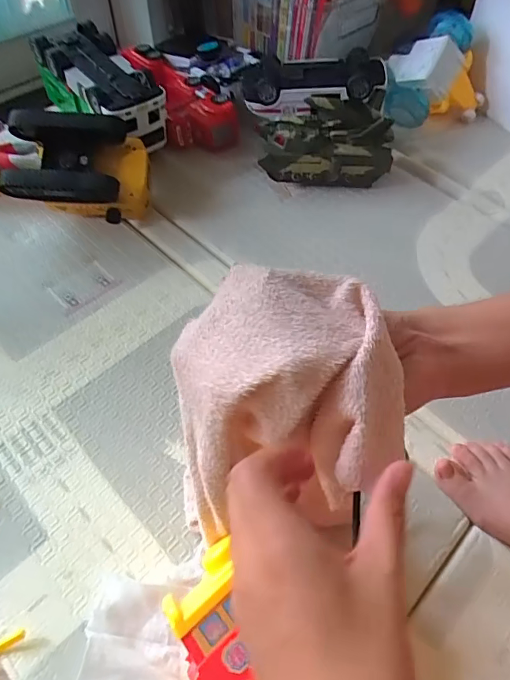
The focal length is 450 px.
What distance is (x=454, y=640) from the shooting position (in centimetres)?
37.5

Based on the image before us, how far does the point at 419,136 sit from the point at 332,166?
0.759 ft

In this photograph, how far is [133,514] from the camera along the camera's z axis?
16.57 inches

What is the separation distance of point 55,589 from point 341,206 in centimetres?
59.2

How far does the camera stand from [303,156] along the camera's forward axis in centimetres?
65.4

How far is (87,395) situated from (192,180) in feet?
1.237

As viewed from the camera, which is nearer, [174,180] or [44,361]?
[44,361]

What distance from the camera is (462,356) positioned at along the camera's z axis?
27.3 cm

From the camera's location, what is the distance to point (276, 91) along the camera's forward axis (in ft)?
2.253

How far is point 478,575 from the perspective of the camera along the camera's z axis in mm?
405

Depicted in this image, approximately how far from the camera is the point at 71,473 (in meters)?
0.439

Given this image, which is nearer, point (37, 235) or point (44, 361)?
point (44, 361)

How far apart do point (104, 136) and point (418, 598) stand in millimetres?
613

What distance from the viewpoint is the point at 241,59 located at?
759 mm

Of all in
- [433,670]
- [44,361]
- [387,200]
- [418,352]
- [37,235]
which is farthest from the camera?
[387,200]

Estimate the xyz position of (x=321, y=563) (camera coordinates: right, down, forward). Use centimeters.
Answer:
(2.6, 8.8, 17.6)

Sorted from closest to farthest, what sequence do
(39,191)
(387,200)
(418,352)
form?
(418,352) < (39,191) < (387,200)

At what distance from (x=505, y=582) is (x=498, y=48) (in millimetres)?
810

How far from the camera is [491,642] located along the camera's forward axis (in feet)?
1.226

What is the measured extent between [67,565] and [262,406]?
0.287 m

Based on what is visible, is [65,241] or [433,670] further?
[65,241]

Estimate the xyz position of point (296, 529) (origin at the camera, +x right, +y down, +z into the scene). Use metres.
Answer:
(0.017, 0.077, 0.182)

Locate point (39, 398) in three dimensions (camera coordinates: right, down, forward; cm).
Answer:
(-23.2, 6.2, 48.2)
